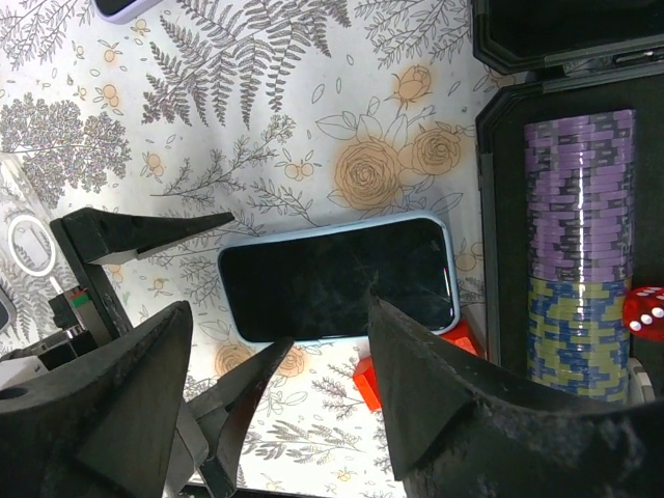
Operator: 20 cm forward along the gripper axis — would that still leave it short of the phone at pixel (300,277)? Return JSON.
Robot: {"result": false}
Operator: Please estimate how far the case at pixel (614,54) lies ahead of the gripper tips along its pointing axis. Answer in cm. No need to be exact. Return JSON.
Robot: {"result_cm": 9}
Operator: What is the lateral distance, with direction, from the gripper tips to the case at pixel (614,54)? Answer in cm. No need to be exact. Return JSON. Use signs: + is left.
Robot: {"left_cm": -13}
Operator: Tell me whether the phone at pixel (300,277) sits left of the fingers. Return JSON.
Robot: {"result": false}
